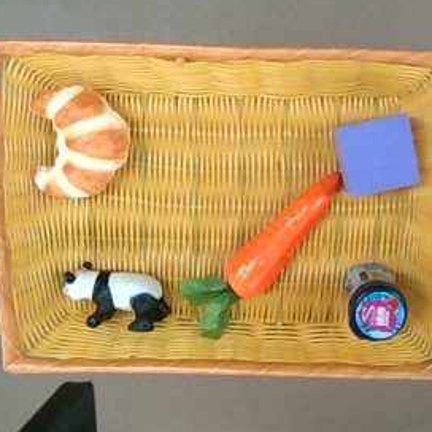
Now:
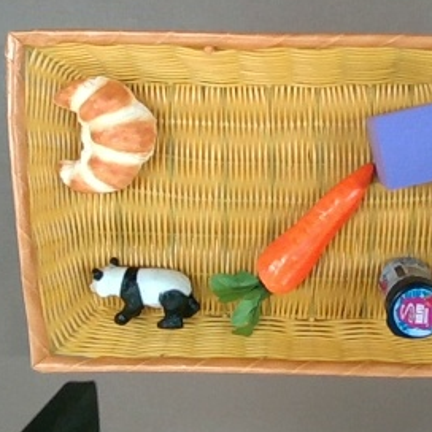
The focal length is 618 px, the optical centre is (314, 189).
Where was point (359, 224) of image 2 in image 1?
[326, 231]
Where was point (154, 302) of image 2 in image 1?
[126, 305]
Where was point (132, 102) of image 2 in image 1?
[106, 110]
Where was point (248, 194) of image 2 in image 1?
[219, 201]
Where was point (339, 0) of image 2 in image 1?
[307, 16]
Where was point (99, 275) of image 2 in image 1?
[71, 278]
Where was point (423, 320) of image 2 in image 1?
[384, 322]
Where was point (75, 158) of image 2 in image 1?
[50, 164]
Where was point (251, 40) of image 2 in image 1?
[221, 52]
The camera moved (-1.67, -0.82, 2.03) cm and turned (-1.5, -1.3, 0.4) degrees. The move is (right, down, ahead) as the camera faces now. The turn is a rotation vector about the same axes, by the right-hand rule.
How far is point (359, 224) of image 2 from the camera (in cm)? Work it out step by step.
In image 1: (326, 231)
Lens distortion: small
Without the rotation = (326, 231) rotated by (1.5, 1.3, -0.4) degrees = (340, 215)
Parallax in x = 340 - 359 = -19 px
Pixels from centre = 340 - 314 = 26 px
Depth = (focal length · move right - pixels from centre · move ahead) / parallax = (618 · (-1.67) - 26 · 2.03) / (-19) = (-1032.06 - 52.78) / (-19) = -1084.84 / (-19) = 57.1 cm
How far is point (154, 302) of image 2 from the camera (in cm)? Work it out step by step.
In image 1: (126, 305)
Lens distortion: small
Without the rotation = (126, 305) rotated by (1.5, 1.3, -0.4) degrees = (143, 289)
Parallax in y = 289 - 302 = -13 px
Pixels from centre = 289 - 189 = 100 px
Depth = (focal length · move down - pixels from centre · move ahead) / parallax = (618 · (-0.82) - 100 · 2.03) / (-13) = (-506.76 - 203) / (-13) = -709.76 / (-13) = 54.6 cm
